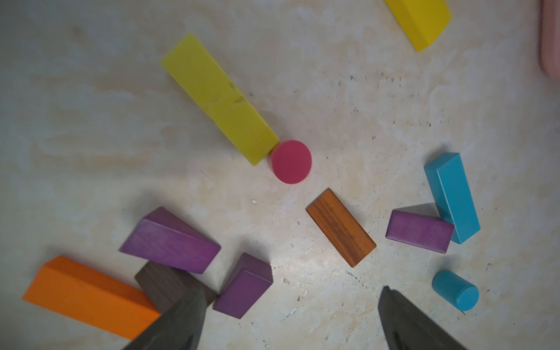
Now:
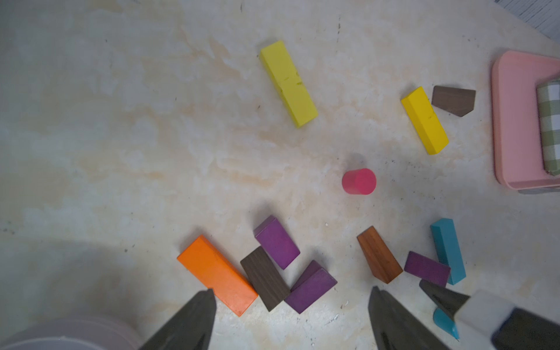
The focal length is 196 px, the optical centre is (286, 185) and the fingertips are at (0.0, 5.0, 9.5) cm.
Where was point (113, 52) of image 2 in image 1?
out of view
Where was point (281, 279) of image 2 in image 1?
[201, 285]
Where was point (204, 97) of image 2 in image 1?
out of view
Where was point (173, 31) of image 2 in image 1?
out of view
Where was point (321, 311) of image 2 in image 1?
[270, 310]
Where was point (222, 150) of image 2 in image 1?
[45, 127]
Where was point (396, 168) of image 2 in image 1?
[359, 88]
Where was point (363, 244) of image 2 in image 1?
[315, 217]
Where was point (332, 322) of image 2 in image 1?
[289, 318]
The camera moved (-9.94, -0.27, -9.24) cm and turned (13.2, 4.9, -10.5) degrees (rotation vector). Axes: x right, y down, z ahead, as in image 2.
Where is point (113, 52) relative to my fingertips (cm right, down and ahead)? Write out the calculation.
Match in image 1: out of view, so can't triangulate
Depth ≈ 19.3 cm
Right of the camera ≈ -17.1 cm
Down from the camera ≈ -12.3 cm
From the fingertips = (right, down, depth) − fingertips = (-17.1, -12.3, 19.3) − (0.0, 5.0, 9.5) = (-17.1, -17.3, 9.8) cm
Between the fingers? no
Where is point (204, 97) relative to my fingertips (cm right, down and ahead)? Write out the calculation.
Match in image 1: out of view, so can't triangulate
Depth ≈ 21.5 cm
Right of the camera ≈ -9.1 cm
Down from the camera ≈ -9.1 cm
From the fingertips = (right, down, depth) − fingertips = (-9.1, -9.1, 21.5) − (0.0, 5.0, 9.5) = (-9.1, -14.1, 12.0) cm
Between the fingers? no
